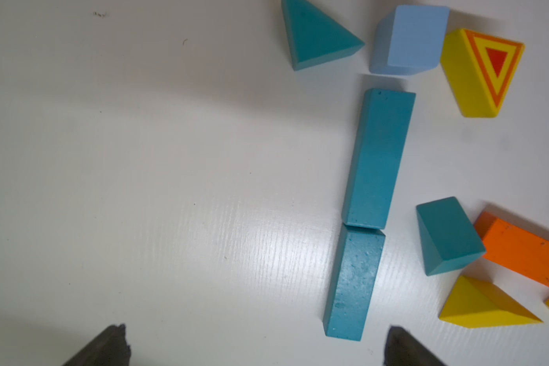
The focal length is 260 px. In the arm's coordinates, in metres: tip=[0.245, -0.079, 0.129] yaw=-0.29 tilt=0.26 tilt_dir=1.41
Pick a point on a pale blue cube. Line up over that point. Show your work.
Pale blue cube: pixel (409, 38)
Where the gripper would land: (260, 224)
Error right in the image ≈ 0.086 m
Error up in the image ≈ 0.117 m
Image right, in the arm's axes = (cos(yaw), sin(yaw)) = (cos(-0.29), sin(-0.29)) = (0.958, -0.286)
Image up, in the arm's axes = (-sin(yaw), cos(yaw)) = (0.286, 0.958)
Move = error right × image right + error up × image up = 0.086 × (0.958, -0.286) + 0.117 × (0.286, 0.958) = (0.116, 0.087) m
New position = tip + move = (0.245, -0.079) + (0.116, 0.087) = (0.361, 0.008) m
Length of the move = √(0.116² + 0.087²) = 0.145 m
Lined up before moving (within 0.02 m)? 0.145 ≥ 0.02, so no
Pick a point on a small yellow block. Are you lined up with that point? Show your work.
Small yellow block: pixel (477, 305)
Where the gripper would land: (260, 224)
Error right in the image ≈ 0.158 m
Error up in the image ≈ -0.047 m
Image right, in the arm's axes = (cos(yaw), sin(yaw)) = (cos(-0.29), sin(-0.29)) = (0.958, -0.286)
Image up, in the arm's axes = (-sin(yaw), cos(yaw)) = (0.286, 0.958)
Move = error right × image right + error up × image up = 0.158 × (0.958, -0.286) + (-0.047) × (0.286, 0.958) = (0.138, -0.090) m
New position = tip + move = (0.245, -0.079) + (0.138, -0.090) = (0.383, -0.169) m
Length of the move = √(0.138² + (-0.090)²) = 0.165 m
Lined up (within 0.02 m)? 0.165 ≥ 0.02, so no
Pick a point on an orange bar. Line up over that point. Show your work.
Orange bar: pixel (524, 253)
Where the gripper would land: (260, 224)
Error right in the image ≈ 0.192 m
Error up in the image ≈ -0.013 m
Image right, in the arm's axes = (cos(yaw), sin(yaw)) = (cos(-0.29), sin(-0.29)) = (0.958, -0.286)
Image up, in the arm's axes = (-sin(yaw), cos(yaw)) = (0.286, 0.958)
Move = error right × image right + error up × image up = 0.192 × (0.958, -0.286) + (-0.013) × (0.286, 0.958) = (0.180, -0.067) m
New position = tip + move = (0.245, -0.079) + (0.180, -0.067) = (0.425, -0.146) m
Length of the move = √(0.180² + (-0.067)²) = 0.192 m
Lined up before moving (within 0.02 m)? 0.192 ≥ 0.02, so no
